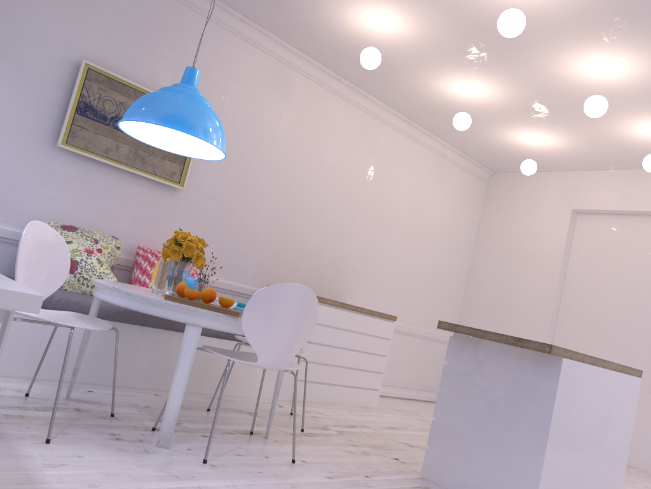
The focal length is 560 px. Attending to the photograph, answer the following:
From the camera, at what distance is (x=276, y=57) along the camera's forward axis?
195 inches

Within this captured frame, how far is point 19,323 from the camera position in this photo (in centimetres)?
310

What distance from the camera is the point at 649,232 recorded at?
19.0 ft

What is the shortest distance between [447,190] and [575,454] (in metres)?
4.22

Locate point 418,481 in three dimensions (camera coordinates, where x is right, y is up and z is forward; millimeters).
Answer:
(485, -1239, 2957)

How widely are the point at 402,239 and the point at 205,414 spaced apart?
137 inches

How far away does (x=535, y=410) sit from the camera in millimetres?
2712

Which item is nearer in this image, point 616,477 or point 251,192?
point 616,477

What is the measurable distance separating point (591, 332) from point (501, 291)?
1089 millimetres

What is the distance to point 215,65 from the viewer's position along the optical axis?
15.1ft

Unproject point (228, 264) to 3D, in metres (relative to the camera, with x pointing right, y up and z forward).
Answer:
(-0.83, -0.17, 4.80)

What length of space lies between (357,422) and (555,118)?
325cm

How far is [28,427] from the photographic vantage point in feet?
7.65

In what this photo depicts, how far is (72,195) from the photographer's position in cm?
394

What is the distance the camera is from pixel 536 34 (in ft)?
12.8

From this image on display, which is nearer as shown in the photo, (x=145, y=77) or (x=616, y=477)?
(x=616, y=477)

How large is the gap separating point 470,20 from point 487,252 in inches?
142

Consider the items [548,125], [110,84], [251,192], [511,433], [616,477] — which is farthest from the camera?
[548,125]

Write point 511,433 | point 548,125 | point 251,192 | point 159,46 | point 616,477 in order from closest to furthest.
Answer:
point 511,433, point 616,477, point 159,46, point 251,192, point 548,125

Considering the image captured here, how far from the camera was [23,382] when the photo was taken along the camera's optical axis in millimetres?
3029

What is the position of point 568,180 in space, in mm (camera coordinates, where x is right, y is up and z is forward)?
(2768, 729, 6435)

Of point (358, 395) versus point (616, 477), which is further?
point (358, 395)

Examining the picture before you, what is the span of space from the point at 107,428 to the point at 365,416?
2.40 metres
